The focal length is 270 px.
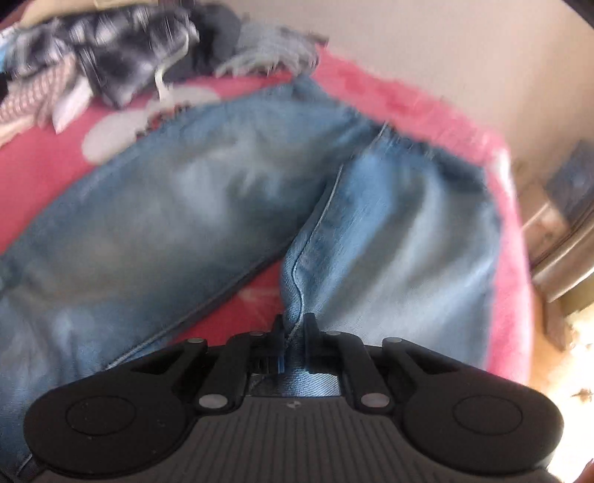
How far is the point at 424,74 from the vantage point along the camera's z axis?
1.032 meters

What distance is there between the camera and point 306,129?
12.96 inches

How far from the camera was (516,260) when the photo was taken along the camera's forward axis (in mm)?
292

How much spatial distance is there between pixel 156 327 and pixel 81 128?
1.111 ft

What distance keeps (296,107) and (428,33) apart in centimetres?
115.4

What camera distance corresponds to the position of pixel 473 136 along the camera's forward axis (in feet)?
1.683

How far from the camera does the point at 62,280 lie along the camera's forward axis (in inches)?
6.77

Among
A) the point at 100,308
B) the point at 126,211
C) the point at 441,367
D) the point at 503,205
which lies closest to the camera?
the point at 441,367

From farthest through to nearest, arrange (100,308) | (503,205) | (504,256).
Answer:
(503,205)
(504,256)
(100,308)

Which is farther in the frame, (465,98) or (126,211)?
(465,98)

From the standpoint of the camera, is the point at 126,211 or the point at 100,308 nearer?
the point at 100,308

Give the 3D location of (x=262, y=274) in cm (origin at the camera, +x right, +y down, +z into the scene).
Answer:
(-2.6, 1.5, 21.5)

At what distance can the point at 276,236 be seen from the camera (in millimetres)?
234

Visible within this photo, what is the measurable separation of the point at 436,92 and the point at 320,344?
1453 mm

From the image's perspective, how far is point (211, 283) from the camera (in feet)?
0.668

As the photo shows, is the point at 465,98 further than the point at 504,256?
Yes

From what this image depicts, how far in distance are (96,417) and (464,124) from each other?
0.787 m

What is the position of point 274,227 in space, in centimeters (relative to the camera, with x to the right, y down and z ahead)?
(-1.7, -2.4, 23.8)

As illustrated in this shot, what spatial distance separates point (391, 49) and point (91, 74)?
1.320 meters

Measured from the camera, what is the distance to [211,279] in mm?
206

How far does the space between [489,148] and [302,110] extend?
473mm

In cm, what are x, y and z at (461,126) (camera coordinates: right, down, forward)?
(40.2, -31.1, 53.0)

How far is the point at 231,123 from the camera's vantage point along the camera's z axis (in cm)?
31.3
